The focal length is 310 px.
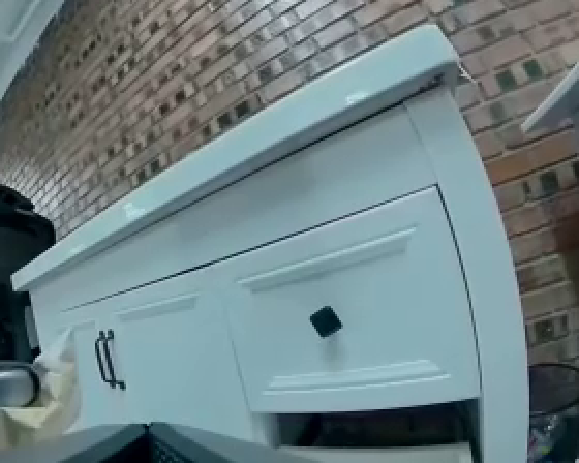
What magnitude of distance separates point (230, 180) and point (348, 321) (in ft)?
0.744

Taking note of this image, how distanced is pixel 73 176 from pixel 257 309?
1353 millimetres

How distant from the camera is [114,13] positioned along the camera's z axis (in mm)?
1147

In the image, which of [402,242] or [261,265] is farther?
[261,265]

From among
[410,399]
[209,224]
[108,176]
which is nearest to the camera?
[410,399]

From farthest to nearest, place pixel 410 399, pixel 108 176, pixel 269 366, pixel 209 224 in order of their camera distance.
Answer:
pixel 108 176, pixel 209 224, pixel 269 366, pixel 410 399

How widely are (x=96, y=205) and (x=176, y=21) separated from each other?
2.706 ft

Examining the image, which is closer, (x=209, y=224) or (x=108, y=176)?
(x=209, y=224)

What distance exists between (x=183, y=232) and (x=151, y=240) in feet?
0.217

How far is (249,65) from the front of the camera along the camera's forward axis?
3.039 feet

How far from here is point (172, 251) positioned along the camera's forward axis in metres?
0.460

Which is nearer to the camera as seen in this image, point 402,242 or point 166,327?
point 402,242

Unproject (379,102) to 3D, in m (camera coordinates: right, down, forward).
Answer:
(0.099, -0.133, 0.346)

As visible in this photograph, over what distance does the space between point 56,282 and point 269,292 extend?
0.546m

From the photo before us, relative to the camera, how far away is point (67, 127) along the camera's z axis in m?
1.286

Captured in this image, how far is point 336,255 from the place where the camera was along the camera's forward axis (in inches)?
14.67

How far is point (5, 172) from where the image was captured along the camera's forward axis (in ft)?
5.330

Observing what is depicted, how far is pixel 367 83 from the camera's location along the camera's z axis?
332 mm

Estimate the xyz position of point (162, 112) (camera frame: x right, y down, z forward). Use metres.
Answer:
(-0.424, -0.444, 1.047)

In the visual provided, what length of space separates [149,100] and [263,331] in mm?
1032

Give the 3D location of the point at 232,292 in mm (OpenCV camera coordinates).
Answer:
(-73, 82, 417)

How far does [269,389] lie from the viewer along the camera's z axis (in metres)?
0.395

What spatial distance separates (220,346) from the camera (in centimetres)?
42.3
